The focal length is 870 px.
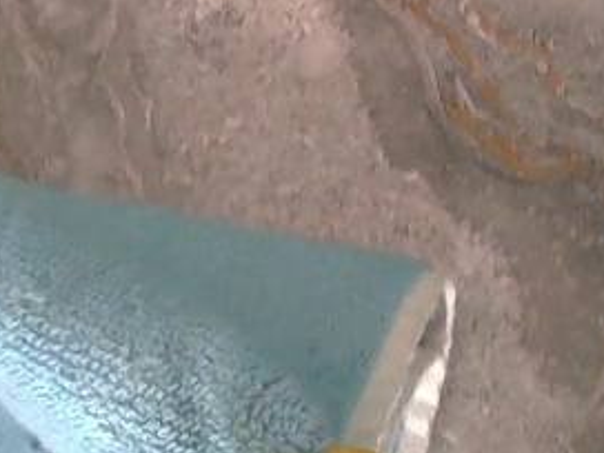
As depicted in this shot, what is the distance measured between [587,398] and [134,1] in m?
0.15

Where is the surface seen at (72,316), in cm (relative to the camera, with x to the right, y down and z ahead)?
(-3.7, 1.4, 14.1)

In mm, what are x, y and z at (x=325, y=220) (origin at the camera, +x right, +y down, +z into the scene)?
(5, -2, 203)

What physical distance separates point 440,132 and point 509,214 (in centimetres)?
2.5

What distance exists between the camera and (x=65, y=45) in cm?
23.3

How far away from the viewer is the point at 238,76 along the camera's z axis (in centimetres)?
21.8

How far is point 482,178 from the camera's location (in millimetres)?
196

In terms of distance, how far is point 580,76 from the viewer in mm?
196

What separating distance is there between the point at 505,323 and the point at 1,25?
0.16m

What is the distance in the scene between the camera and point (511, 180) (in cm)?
19.5

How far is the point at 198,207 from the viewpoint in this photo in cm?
21.2

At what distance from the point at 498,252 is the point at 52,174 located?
0.11 meters

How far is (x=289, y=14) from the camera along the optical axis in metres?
0.22

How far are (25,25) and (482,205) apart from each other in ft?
0.44

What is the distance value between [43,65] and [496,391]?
145 mm

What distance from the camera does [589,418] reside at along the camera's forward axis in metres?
0.18

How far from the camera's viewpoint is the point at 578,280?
0.610 feet

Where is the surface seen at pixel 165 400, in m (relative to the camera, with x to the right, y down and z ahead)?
(-0.020, 0.026, 0.130)
